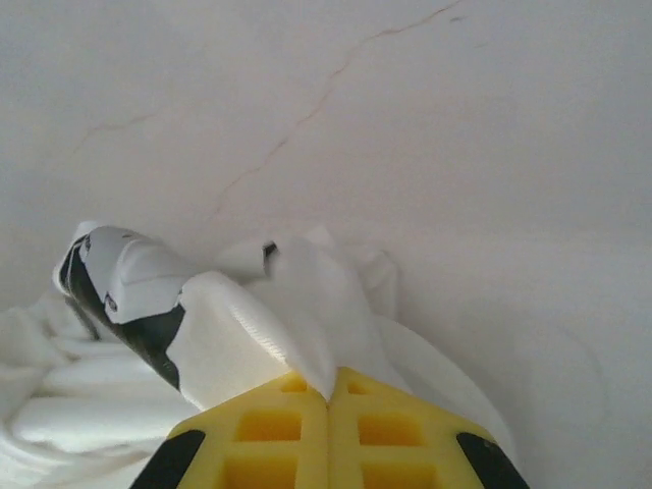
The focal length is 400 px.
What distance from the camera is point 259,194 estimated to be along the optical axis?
26.6 cm

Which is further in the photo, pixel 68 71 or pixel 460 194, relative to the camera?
pixel 68 71

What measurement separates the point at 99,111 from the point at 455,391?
1.142 ft

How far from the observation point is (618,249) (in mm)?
188

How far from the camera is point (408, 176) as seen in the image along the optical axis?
232 millimetres

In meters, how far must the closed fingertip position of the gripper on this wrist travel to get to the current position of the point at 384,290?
0.130

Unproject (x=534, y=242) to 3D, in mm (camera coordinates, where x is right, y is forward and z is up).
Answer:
(107, 202, 1)

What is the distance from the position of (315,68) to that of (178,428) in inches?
9.89

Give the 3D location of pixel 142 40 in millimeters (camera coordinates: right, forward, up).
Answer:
(-154, 335, 173)

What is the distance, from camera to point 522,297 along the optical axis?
20.0 centimetres

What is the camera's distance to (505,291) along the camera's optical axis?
20.3cm

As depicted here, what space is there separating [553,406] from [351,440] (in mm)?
169

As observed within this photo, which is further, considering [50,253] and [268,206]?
[50,253]

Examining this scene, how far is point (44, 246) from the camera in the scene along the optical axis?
0.336 meters

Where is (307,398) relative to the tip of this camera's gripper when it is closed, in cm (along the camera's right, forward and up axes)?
(-0.5, -1.9, 0.5)

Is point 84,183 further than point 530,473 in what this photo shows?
Yes

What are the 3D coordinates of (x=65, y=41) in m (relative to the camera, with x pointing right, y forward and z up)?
(-0.243, 0.373, 0.191)

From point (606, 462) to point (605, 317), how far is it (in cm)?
6.4

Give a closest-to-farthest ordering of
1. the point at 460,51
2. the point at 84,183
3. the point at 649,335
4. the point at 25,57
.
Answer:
the point at 649,335, the point at 460,51, the point at 84,183, the point at 25,57

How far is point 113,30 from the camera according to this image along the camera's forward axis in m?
0.351

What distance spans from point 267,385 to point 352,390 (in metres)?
0.017

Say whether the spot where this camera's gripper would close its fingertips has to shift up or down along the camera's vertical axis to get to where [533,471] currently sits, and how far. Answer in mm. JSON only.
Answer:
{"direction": "down", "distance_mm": 73}

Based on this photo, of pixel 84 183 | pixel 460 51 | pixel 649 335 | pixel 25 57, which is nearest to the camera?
pixel 649 335

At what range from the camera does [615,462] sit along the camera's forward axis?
0.576 ft

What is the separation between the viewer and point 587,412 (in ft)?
0.597

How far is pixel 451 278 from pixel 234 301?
14.4cm

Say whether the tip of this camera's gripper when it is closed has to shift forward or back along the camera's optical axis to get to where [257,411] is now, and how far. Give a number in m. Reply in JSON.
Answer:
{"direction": "back", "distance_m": 0.022}
